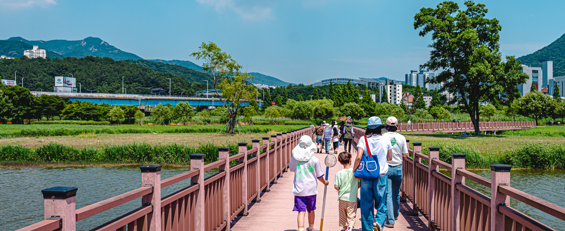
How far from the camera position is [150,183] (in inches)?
139

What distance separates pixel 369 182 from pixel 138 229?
2.74m

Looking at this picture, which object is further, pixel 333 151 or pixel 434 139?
pixel 434 139

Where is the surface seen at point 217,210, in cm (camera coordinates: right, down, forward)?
(-77, 116, 536)

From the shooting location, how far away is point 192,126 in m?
45.7

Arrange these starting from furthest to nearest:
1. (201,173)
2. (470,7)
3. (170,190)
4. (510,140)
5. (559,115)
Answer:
(559,115), (470,7), (510,140), (170,190), (201,173)

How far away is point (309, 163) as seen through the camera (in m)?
5.28

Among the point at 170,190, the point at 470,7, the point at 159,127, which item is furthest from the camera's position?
the point at 159,127

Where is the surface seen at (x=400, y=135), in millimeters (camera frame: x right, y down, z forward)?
(1734, 295, 6020)

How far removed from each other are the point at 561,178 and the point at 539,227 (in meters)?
14.4

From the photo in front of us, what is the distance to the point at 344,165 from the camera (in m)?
5.82

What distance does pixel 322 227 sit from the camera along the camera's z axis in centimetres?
567

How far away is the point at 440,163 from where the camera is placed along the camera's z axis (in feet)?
18.0

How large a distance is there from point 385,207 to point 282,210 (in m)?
2.50

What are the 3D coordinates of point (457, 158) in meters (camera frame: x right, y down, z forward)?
(1.84, 0.46, 4.24)

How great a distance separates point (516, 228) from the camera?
9.83ft

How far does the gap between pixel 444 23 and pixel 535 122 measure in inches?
1164

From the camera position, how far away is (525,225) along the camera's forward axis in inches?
111

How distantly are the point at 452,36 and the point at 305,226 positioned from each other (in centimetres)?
2808

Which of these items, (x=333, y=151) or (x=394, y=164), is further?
(x=333, y=151)

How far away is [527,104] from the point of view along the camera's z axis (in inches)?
2113

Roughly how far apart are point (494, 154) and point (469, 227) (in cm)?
1596

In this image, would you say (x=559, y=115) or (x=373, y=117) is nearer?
(x=373, y=117)
